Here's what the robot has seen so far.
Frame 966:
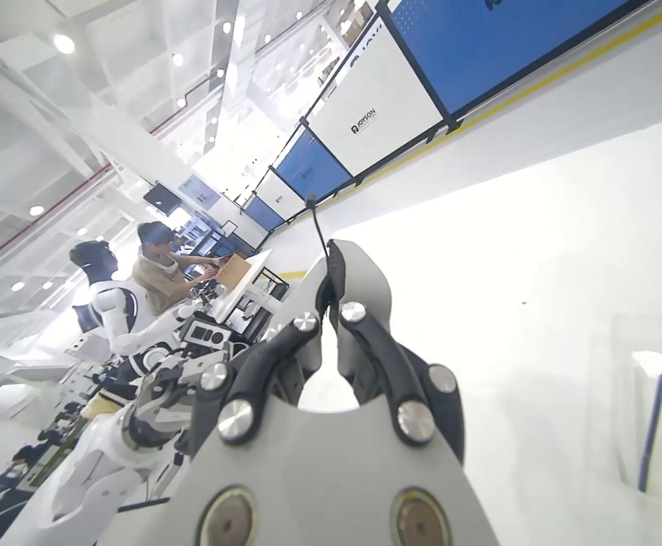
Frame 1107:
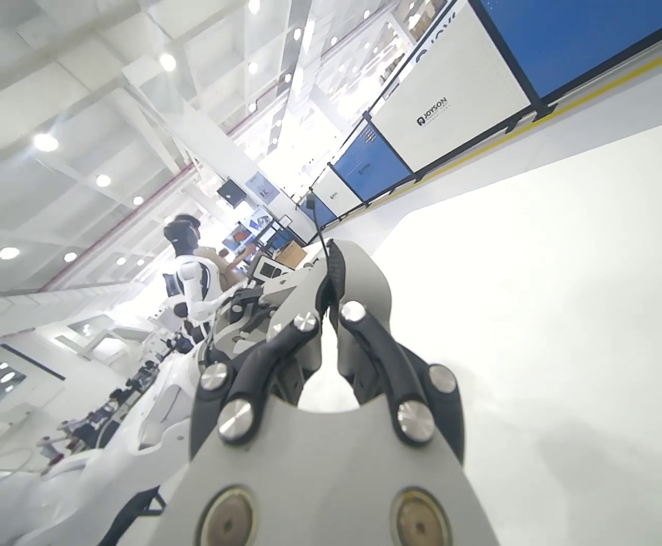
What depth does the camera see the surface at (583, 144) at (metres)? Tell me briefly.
The z-distance from the camera to the surface at (583, 144) is 1.3 m.
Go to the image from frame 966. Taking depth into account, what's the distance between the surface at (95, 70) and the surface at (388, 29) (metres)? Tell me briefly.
The 3D distance between the surface at (95, 70) and the surface at (388, 29) comes to 5.2 m.
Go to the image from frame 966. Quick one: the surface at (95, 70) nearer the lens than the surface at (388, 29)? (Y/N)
N
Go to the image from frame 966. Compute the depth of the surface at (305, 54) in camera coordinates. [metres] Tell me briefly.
From the lens, the surface at (305, 54) is about 5.0 m away.
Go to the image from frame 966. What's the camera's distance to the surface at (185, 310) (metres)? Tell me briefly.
Seen from the camera, the surface at (185, 310) lies at a depth of 1.3 m.
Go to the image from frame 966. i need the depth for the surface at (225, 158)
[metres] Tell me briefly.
The surface at (225, 158) lies at roughly 5.5 m from the camera.
